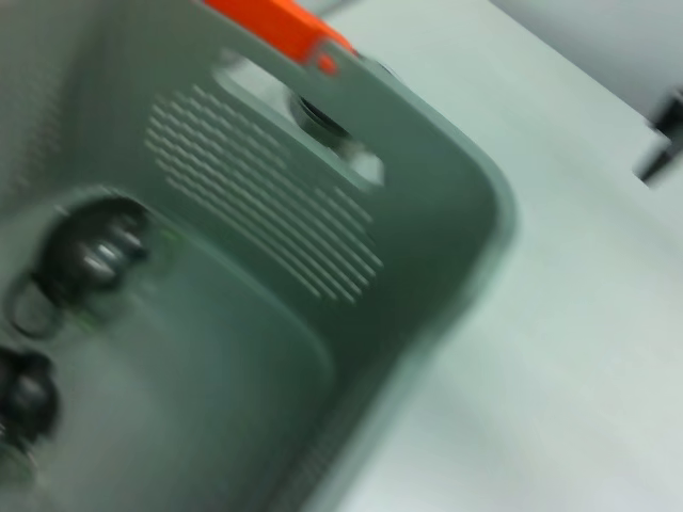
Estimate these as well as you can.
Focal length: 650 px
farther of point (681, 219) and point (433, 372):
point (681, 219)
lens-to-point (501, 176) distance (cm):
30.5
point (38, 461) depth (cm):
34.2
distance between point (681, 219) and point (558, 104) (cm):
17.5
depth of point (106, 320) (cm):
39.7
Distance (point (433, 372), point (38, 461)) (cm):
25.6
farther object (point (558, 104) | point (646, 381)):
point (558, 104)
